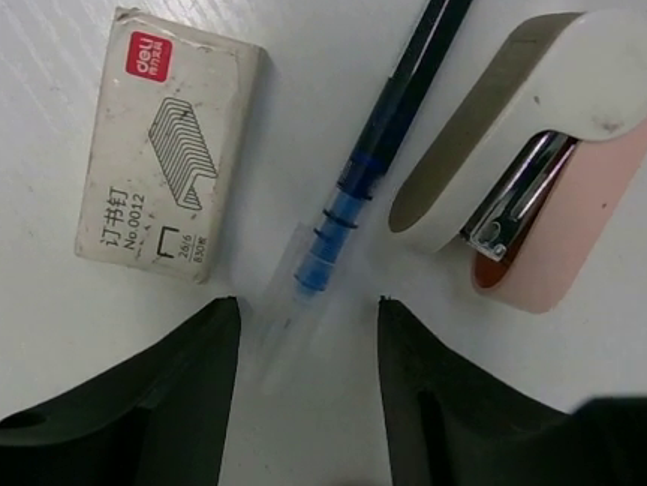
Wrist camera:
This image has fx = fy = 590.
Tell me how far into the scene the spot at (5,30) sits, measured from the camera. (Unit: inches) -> Its depth is about 5.0 inches.
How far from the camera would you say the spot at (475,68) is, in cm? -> It's about 13.7 centimeters away.
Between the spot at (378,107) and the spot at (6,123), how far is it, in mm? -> The distance is about 85 millimeters.
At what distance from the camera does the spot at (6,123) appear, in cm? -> 13.4 centimeters, roughly.
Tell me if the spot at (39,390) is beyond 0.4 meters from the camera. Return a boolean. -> false
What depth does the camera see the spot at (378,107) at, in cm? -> Somewhere near 13.5 centimeters.
